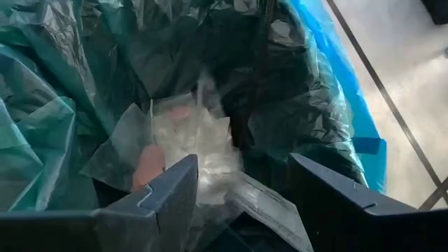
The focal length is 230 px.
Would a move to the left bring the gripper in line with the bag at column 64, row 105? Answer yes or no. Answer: yes
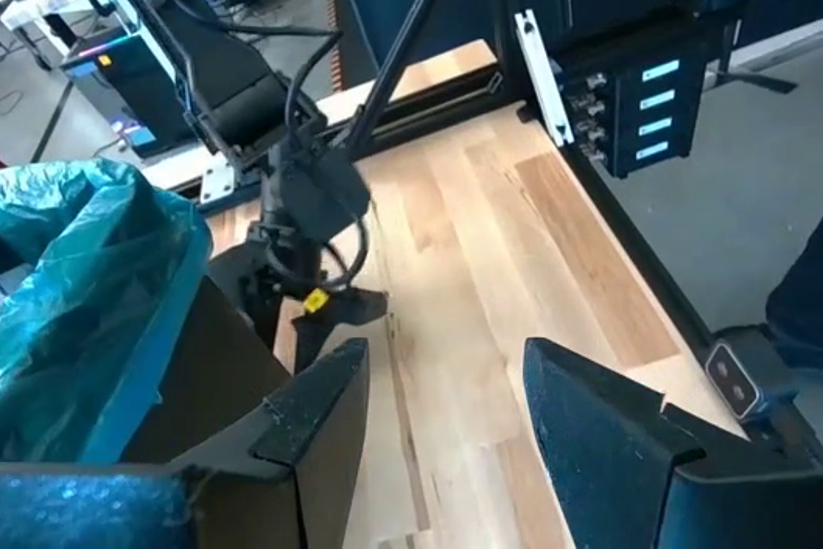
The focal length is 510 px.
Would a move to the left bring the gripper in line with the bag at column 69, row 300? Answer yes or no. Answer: yes
